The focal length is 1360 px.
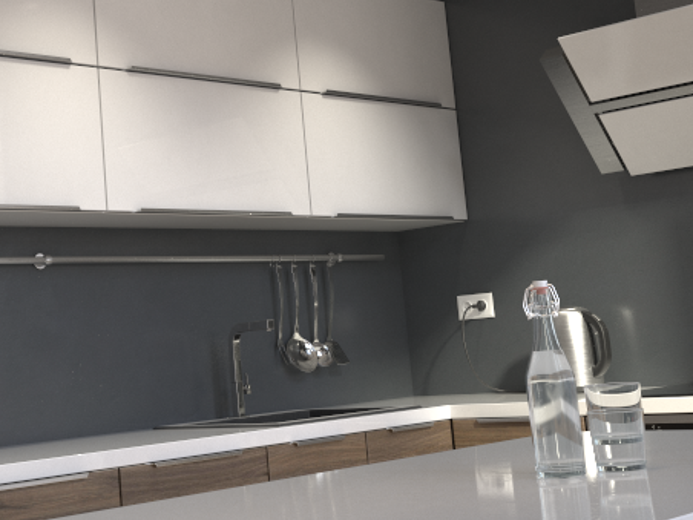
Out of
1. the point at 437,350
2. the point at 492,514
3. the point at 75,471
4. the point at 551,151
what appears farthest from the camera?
the point at 437,350

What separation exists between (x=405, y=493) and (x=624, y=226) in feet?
9.11

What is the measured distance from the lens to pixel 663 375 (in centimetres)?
441

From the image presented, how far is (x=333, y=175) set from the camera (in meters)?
4.34

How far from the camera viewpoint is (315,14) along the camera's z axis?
4.36m

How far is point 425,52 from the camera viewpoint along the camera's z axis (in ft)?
15.7

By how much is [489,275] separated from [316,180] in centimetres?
85

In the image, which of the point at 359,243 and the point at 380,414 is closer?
the point at 380,414

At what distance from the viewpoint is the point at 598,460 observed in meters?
1.96

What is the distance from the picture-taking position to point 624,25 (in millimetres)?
4015

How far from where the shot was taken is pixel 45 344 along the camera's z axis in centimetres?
380

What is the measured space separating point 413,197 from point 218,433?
138 centimetres

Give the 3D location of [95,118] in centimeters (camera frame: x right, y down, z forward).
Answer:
(-68, -38, 361)

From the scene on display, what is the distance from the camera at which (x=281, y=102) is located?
4.19 meters

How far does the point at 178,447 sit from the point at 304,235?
4.80 feet

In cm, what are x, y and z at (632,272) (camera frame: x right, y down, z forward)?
(90, 3, 447)

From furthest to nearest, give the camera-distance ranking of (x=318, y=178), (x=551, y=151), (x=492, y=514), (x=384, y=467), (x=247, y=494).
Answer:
(x=551, y=151) > (x=318, y=178) > (x=384, y=467) > (x=247, y=494) > (x=492, y=514)

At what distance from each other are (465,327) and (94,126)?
5.84 feet

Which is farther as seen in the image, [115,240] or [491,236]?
[491,236]

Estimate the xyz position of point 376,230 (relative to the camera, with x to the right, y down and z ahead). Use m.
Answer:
(0.11, -0.11, 4.97)

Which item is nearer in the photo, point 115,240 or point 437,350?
point 115,240

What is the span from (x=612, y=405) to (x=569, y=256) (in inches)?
106

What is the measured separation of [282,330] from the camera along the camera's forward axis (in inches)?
179
